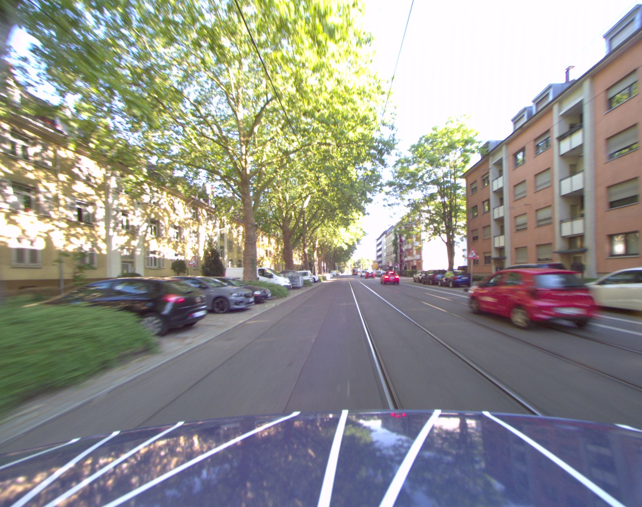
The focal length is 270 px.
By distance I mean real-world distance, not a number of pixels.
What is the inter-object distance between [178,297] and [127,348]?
2.04 meters

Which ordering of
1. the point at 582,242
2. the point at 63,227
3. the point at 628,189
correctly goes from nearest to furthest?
1. the point at 628,189
2. the point at 582,242
3. the point at 63,227

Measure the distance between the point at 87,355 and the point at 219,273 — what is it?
2854 cm

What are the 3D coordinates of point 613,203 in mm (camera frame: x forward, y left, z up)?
(14762, -17246, 2943)

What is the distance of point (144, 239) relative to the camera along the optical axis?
1017 inches

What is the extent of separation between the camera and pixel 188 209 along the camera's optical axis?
32.9 metres

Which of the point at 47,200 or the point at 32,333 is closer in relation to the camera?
the point at 32,333

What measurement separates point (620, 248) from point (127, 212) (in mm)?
34361

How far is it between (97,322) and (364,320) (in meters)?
6.76

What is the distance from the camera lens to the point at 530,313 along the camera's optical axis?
221 inches

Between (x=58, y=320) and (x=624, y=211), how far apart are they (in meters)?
23.5

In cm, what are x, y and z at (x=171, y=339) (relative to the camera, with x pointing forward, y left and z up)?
(735, 383, -227)

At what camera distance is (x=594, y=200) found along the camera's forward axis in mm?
15745

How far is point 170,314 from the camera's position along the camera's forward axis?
270 inches

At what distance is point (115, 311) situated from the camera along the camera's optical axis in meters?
6.77

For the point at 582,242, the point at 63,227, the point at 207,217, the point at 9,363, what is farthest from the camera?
the point at 207,217

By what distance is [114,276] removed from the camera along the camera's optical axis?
22.2 m

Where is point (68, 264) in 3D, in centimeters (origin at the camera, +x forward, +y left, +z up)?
(1901, 1585, -81)

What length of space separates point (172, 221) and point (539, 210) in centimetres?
3392

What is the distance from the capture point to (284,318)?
34.1 feet

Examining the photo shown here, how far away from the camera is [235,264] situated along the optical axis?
4515cm

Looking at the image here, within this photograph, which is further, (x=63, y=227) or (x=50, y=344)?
(x=63, y=227)

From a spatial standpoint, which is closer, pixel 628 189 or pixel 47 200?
pixel 628 189
